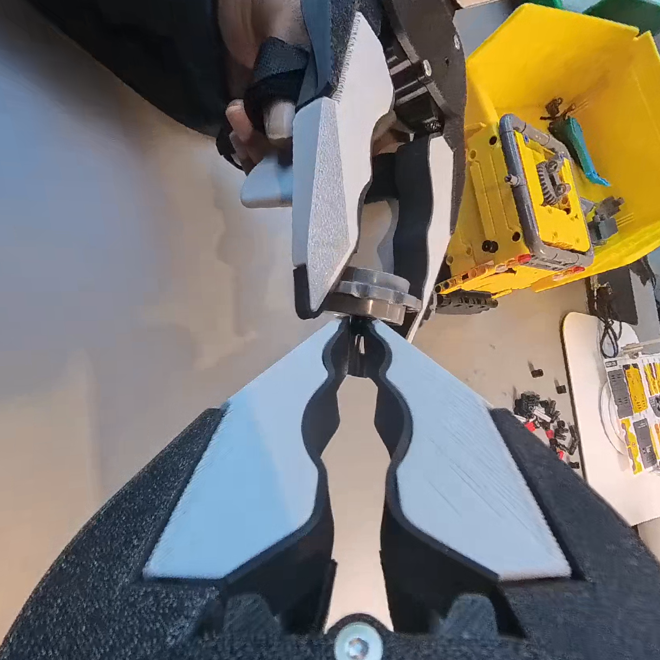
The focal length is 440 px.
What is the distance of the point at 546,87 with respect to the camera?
492 mm

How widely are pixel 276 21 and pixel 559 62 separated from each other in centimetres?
40.0

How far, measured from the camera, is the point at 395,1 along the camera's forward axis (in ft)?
0.537

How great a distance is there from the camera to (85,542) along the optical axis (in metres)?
0.068

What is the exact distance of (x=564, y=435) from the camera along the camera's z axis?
39.4 centimetres

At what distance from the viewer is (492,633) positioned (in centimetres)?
5.2

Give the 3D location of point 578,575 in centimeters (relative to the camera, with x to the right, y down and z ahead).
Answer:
(3.7, 3.6, 5.8)

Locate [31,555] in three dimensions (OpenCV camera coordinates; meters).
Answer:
(-0.127, 0.099, 0.191)

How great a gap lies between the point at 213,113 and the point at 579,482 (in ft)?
0.947

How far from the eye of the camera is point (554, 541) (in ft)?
0.205

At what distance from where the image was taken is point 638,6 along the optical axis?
1.756 ft

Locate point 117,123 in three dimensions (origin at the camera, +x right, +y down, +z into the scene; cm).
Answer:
(-11.7, -11.3, 26.6)

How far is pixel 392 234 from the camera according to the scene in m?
0.190

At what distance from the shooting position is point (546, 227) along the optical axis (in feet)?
0.882

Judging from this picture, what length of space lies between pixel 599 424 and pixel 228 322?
39.0cm
